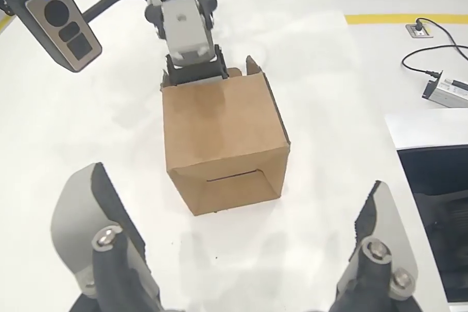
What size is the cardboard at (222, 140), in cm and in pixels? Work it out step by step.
True size: about 10.7 cm
Edges: (202, 82), (245, 205)
Size in the image = sqrt((245 - 202)^2 + (205 - 82)^2) = 130 px
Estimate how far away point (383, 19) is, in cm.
138.7
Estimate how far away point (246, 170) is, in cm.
17.7
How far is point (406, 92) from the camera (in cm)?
109.4
